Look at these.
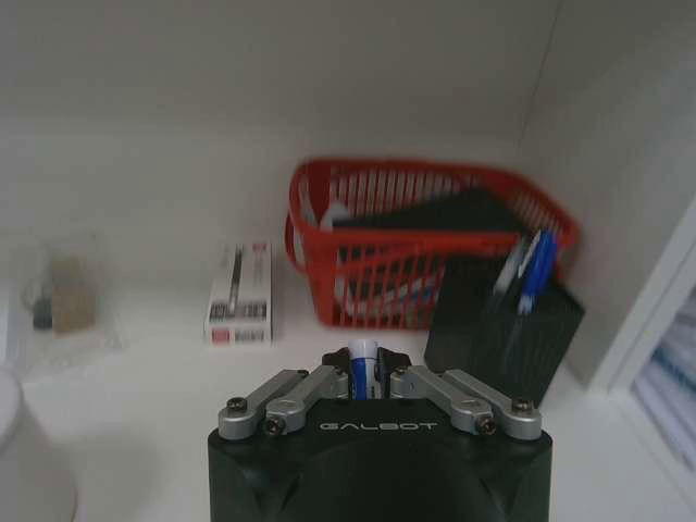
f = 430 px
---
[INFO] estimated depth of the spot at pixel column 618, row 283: 0.33 m
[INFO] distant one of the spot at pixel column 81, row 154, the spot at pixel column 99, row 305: The spot at pixel column 81, row 154
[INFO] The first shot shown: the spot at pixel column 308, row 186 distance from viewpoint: 0.45 m
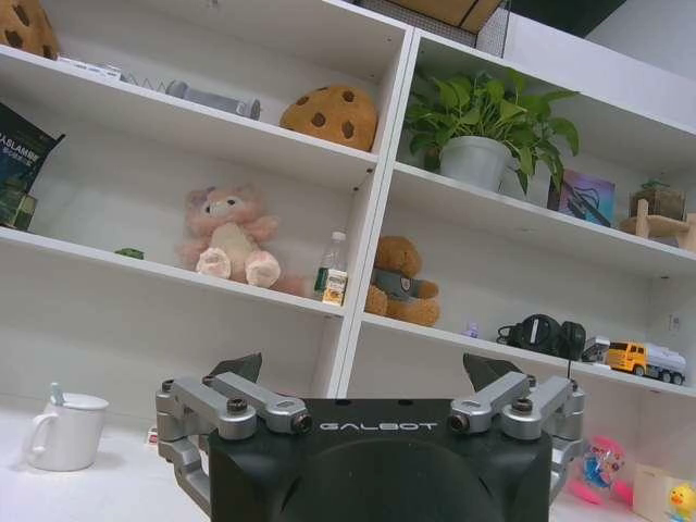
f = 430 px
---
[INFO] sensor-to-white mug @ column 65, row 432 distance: 0.63 m
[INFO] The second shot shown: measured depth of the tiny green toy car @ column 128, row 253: 0.88 m
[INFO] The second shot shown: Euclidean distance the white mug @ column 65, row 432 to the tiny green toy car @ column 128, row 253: 0.37 m
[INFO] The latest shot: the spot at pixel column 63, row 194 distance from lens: 1.02 m
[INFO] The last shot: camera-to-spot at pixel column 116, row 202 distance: 1.05 m
